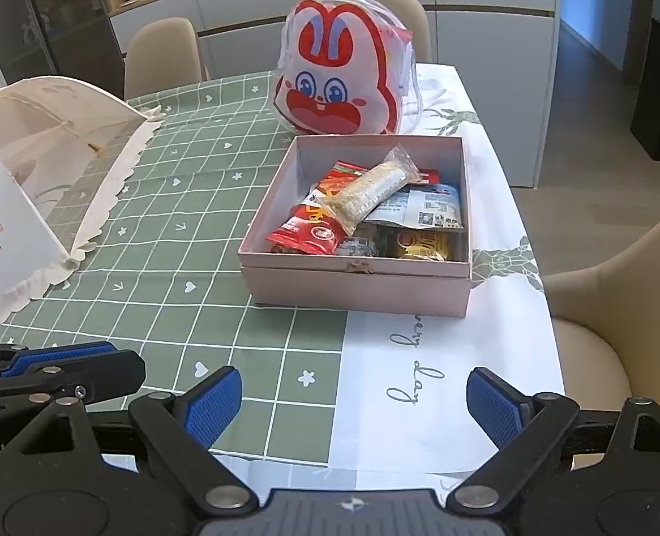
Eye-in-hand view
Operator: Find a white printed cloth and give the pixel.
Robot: [403, 400]
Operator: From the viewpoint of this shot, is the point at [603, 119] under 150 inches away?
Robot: yes
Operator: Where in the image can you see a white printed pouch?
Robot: [420, 206]
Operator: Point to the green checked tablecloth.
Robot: [211, 206]
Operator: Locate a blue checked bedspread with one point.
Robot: no blue checked bedspread in view
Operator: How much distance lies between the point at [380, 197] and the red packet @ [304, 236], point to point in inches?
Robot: 3.1 inches
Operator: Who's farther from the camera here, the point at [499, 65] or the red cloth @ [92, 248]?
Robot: not in frame
